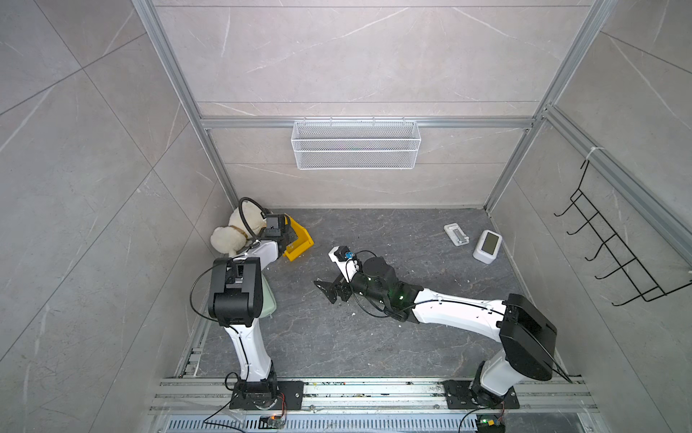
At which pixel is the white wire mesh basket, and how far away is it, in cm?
(319, 148), 90.5 cm
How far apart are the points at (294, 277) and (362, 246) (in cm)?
29.8
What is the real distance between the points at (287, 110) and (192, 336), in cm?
84.9
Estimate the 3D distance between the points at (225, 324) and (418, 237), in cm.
81.9
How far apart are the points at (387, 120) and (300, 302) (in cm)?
71.1
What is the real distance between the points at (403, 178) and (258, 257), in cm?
76.8
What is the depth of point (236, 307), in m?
0.53
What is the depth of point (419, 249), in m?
1.09
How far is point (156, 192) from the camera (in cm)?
75.4
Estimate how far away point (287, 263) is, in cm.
103.9
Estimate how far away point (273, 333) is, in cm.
87.0
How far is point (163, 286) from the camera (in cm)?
78.7
